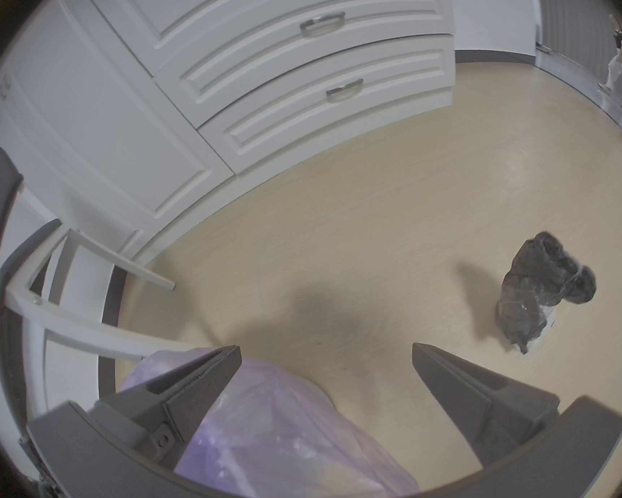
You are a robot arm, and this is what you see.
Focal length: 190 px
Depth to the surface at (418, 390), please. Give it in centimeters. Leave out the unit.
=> 21.2
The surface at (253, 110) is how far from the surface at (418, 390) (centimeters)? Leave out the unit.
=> 68.3
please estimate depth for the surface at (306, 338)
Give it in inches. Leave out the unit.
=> 12.7
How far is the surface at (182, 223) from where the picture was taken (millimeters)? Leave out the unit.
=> 651
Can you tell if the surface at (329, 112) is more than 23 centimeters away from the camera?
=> yes
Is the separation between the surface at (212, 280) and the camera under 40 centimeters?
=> no
